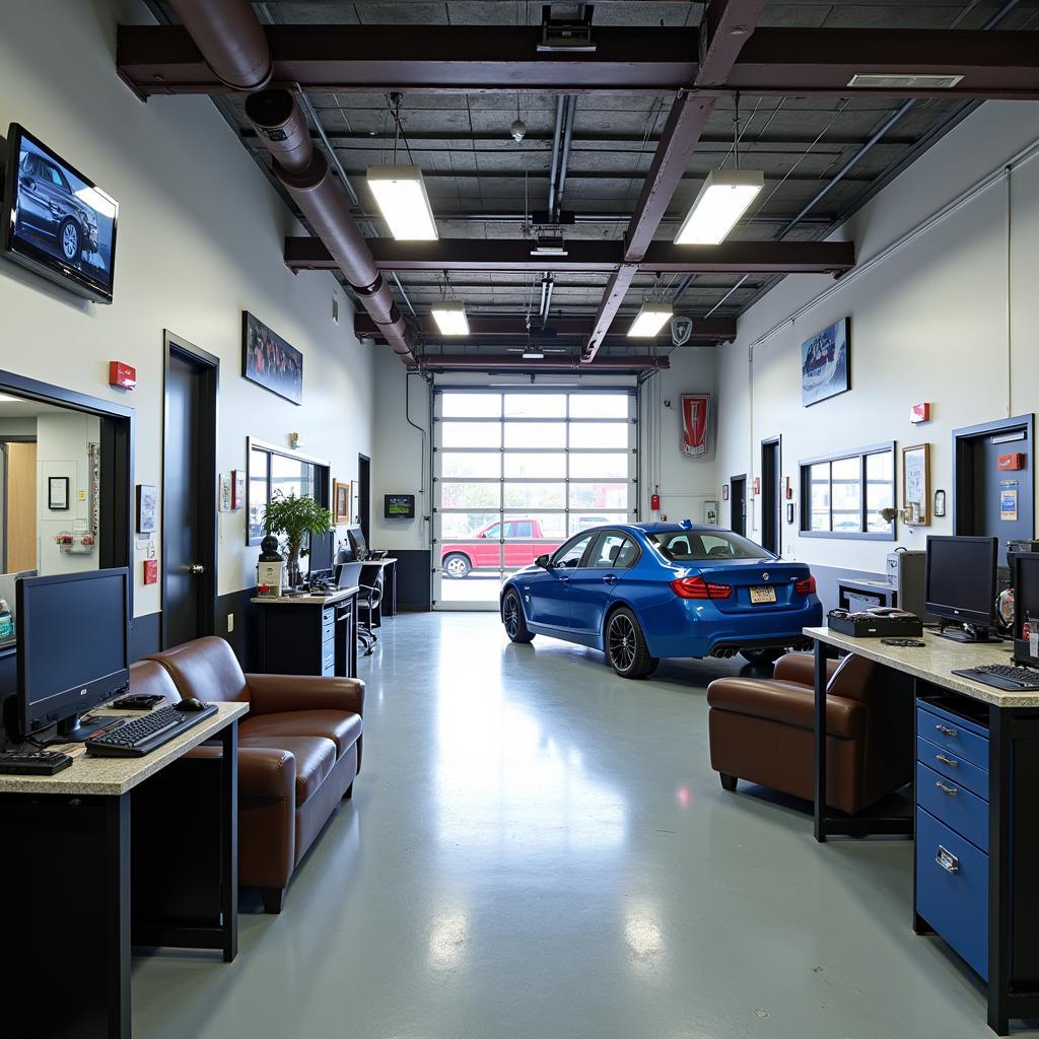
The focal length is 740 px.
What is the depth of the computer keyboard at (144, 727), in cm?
209.0
